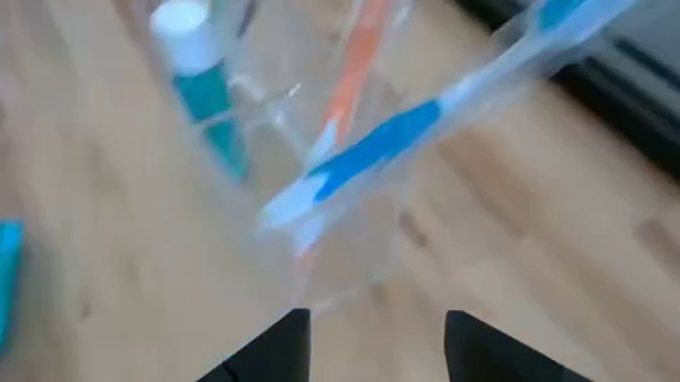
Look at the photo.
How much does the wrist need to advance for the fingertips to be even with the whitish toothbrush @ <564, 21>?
about 0.022 m
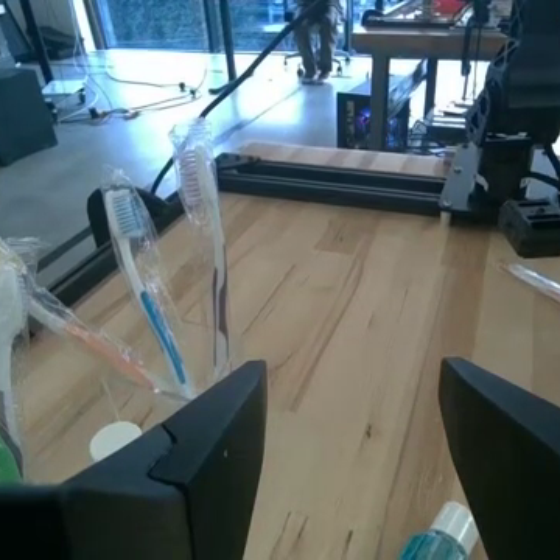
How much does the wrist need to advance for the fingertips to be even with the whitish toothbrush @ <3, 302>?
about 0.103 m
